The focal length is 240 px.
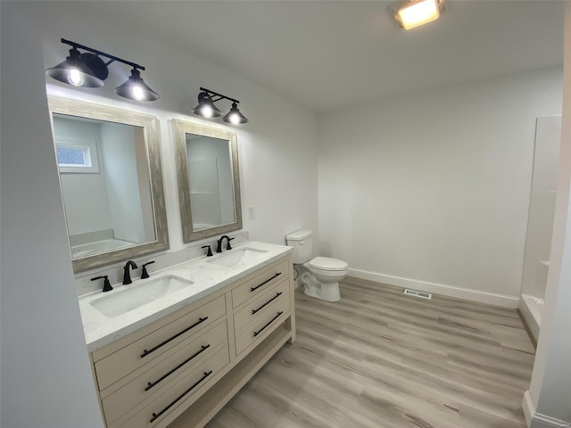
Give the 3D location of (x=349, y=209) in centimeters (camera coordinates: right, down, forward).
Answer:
(90, -7, 335)

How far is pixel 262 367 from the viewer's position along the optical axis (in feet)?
6.18

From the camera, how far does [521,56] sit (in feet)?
6.42

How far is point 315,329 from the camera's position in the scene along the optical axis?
2.32 m

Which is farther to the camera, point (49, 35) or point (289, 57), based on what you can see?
point (289, 57)

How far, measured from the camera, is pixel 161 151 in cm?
163

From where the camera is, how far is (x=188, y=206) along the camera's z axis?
1.79 m

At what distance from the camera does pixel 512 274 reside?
2490 millimetres

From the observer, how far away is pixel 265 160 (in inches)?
99.7

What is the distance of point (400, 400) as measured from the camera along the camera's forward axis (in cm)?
155

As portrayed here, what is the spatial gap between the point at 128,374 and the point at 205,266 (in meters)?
0.75

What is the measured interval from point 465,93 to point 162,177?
3.03 meters

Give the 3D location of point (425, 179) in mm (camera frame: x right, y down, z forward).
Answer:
(1648, -406, 2811)

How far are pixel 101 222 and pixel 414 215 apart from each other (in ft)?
10.1

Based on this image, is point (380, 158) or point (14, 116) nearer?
point (14, 116)

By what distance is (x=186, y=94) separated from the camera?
69.6 inches

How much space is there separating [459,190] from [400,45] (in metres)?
1.70

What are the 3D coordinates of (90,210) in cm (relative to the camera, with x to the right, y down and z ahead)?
(-111, -2, 136)

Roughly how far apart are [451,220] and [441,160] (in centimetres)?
70

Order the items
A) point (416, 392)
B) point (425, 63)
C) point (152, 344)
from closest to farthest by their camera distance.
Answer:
point (152, 344)
point (416, 392)
point (425, 63)

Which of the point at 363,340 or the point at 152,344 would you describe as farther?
the point at 363,340

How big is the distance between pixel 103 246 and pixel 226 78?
5.29 ft

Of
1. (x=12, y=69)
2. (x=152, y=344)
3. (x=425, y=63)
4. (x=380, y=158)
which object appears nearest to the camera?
(x=12, y=69)
